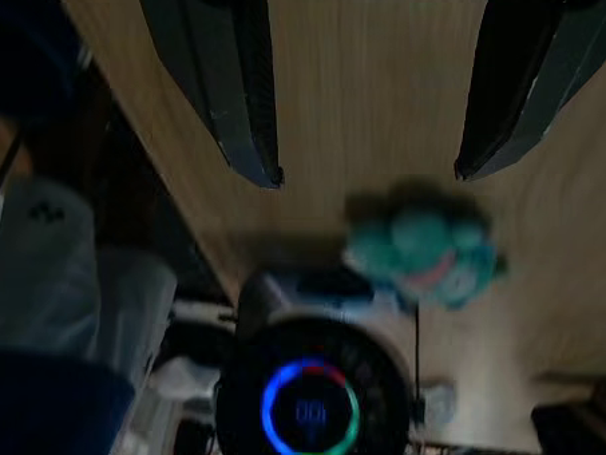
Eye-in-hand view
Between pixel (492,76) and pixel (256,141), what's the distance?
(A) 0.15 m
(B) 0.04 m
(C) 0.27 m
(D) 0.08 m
(B)

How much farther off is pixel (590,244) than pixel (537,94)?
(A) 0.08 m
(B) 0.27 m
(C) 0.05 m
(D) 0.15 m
(B)

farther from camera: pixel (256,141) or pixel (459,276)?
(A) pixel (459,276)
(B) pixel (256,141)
(A)

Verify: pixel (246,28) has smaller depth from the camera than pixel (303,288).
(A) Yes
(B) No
(A)

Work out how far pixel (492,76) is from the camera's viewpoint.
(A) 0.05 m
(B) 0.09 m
(B)

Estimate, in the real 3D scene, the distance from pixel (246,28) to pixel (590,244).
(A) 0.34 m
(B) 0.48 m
(A)

